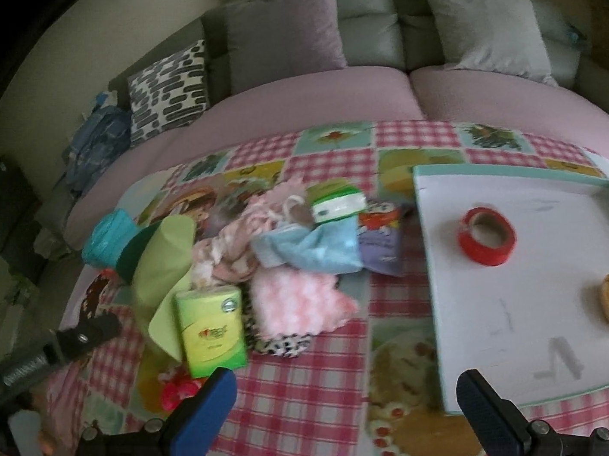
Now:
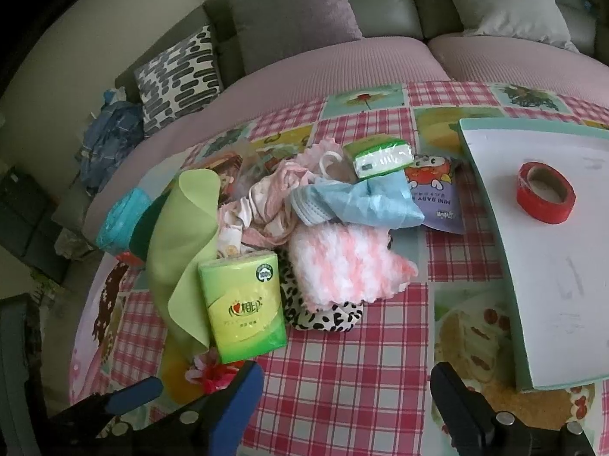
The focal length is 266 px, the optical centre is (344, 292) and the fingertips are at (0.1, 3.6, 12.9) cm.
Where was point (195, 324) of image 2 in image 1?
[170, 343]
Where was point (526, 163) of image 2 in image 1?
[473, 208]
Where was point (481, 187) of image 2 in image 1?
[423, 234]
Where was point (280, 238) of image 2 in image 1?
[244, 275]
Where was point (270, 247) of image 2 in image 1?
[235, 282]
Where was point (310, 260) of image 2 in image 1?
[265, 298]
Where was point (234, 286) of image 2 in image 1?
[203, 315]
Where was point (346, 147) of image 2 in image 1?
[309, 190]
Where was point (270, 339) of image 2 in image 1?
[232, 360]
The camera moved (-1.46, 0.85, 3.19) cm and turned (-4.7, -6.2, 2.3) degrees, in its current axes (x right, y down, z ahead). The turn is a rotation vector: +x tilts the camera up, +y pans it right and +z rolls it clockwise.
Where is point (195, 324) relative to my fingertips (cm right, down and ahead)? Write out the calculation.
In image 1: (170, 343)
Lens distortion: too large to triangulate
Estimated depth ≈ 14.2 cm
Right of the camera ≈ -9.0 cm
Down from the camera ≈ 1.9 cm
Offset = (right, down, depth) − fingertips = (-9.0, 1.9, 14.2) − (0.1, 3.6, 12.9) = (-9.1, -1.7, 1.3) cm
Between the fingers? no
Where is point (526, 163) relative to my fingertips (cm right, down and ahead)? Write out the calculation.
In image 1: (473, 208)
Lens distortion: too large to triangulate
Estimated depth ≈ 16.0 cm
Right of the camera ≈ 15.0 cm
Down from the camera ≈ -10.6 cm
Offset = (right, down, depth) − fingertips = (15.0, -10.6, 16.0) − (0.1, 3.6, 12.9) = (14.9, -14.2, 3.1) cm
Between the fingers? no
